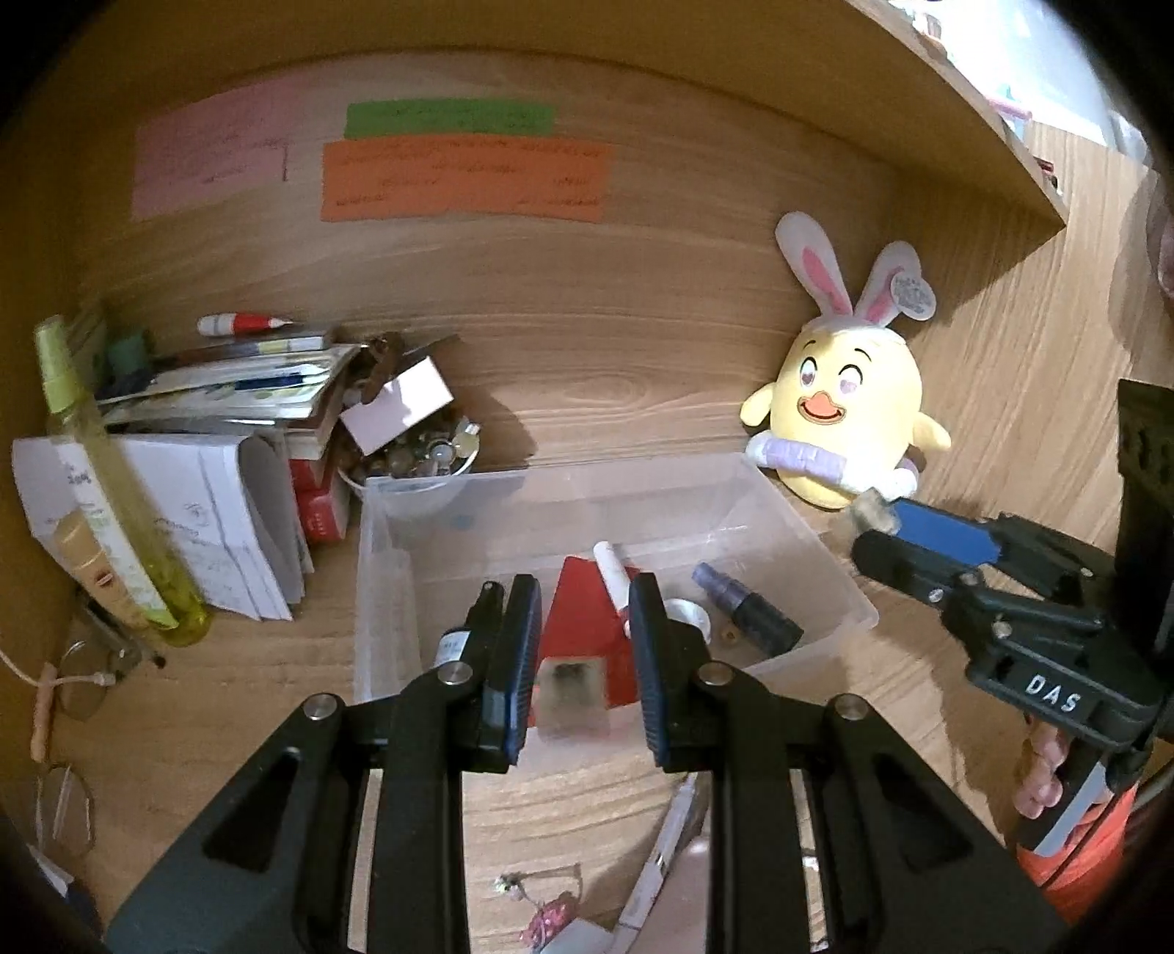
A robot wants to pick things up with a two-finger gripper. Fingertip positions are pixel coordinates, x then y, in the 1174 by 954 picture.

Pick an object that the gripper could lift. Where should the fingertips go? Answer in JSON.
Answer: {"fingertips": [[734, 663], [787, 714]]}

